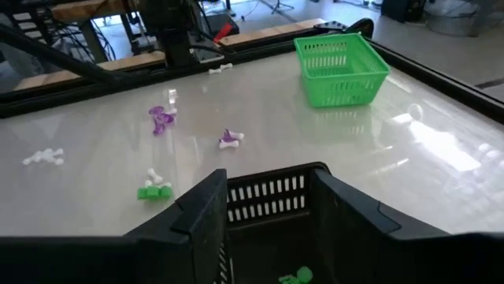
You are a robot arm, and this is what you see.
In the wrist camera image, what side-to-side and up-down translation aligns the tool tip with the green basket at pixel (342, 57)? Round it. Reply in plain English.
Answer: 15cm right and 3cm up to line up with the green basket.
Along the tool's pointing axis, how far past the tip is the green basket? Round it. Reply in plain English.
Answer: Around 38cm forward.
